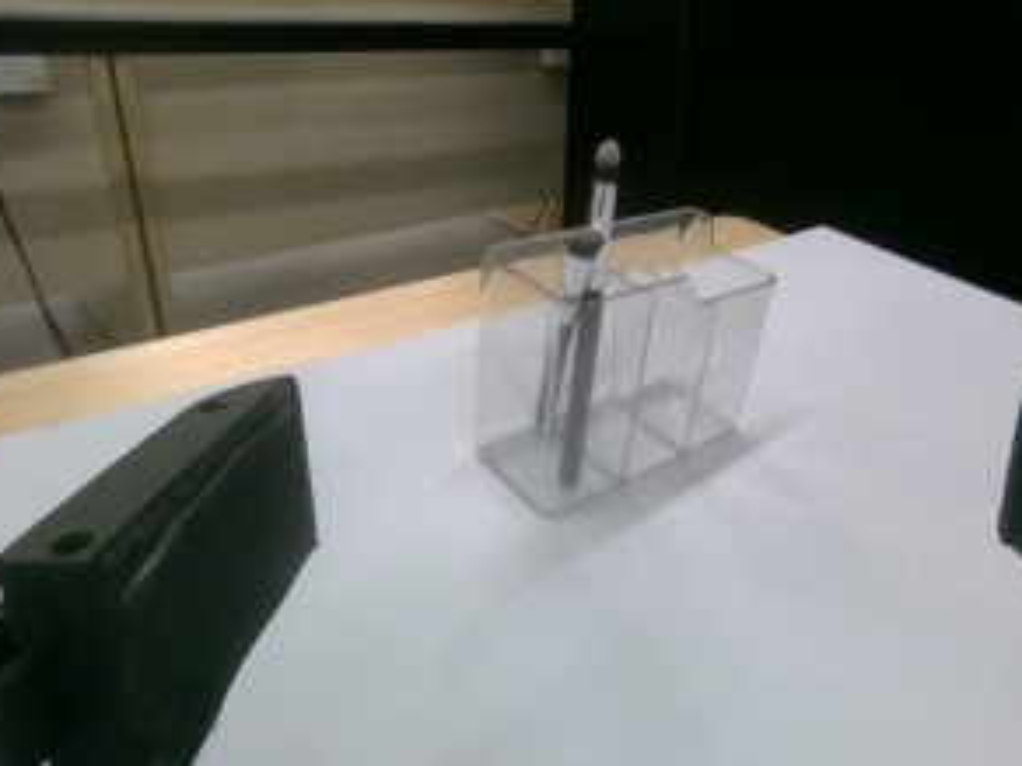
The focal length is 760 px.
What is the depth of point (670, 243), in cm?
37.1
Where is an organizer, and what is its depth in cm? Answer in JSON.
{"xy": [663, 330], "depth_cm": 30.6}
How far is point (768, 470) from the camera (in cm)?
36.4
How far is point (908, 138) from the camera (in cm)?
113.2
